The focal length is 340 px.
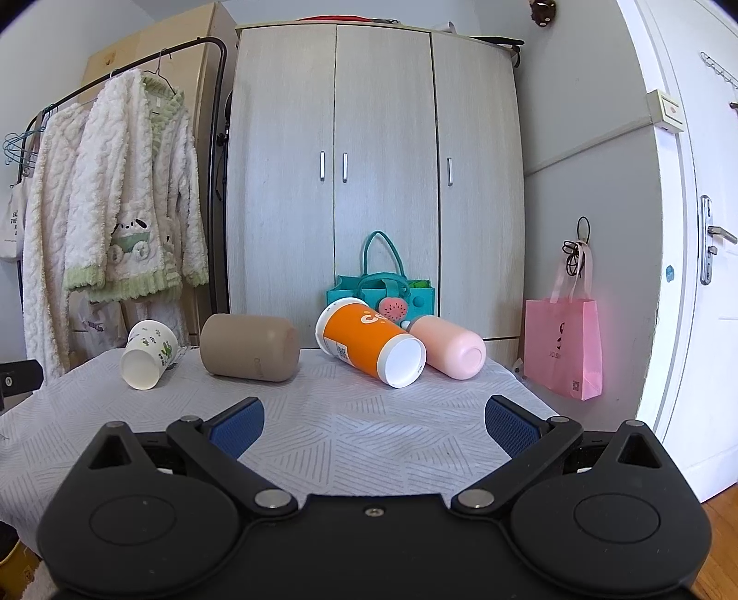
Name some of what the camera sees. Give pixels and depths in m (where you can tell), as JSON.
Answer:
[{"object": "wardrobe", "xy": [374, 185], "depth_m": 1.045}, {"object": "door", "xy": [723, 292]}, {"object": "tan cup", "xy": [252, 346], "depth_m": 0.359}, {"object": "pink bag", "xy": [565, 346], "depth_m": 0.836}, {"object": "orange cup", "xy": [369, 346], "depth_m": 0.377}, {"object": "teal bag", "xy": [381, 291], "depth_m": 0.912}]

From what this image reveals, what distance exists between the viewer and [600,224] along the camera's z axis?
75.8 cm

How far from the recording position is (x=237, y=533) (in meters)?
0.04

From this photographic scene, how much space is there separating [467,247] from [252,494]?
3.843ft

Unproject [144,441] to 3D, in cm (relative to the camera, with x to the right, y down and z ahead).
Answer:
(-6.0, 3.1, 7.2)

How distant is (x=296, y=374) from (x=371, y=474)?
206mm

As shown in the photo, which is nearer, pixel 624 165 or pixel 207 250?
pixel 624 165

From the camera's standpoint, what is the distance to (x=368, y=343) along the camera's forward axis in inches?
14.97

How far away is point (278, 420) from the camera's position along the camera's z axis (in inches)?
11.41

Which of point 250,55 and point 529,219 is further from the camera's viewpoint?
point 529,219

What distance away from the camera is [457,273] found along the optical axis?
1149mm

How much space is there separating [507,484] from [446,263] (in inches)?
44.26

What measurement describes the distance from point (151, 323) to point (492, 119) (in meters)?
1.24

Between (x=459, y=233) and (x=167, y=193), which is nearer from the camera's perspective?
(x=167, y=193)

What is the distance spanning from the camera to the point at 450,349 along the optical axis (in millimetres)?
382

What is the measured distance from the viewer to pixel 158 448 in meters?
0.07

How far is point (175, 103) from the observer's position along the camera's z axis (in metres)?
0.75

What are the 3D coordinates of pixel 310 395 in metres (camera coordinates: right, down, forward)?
(-0.064, 0.075, 0.347)
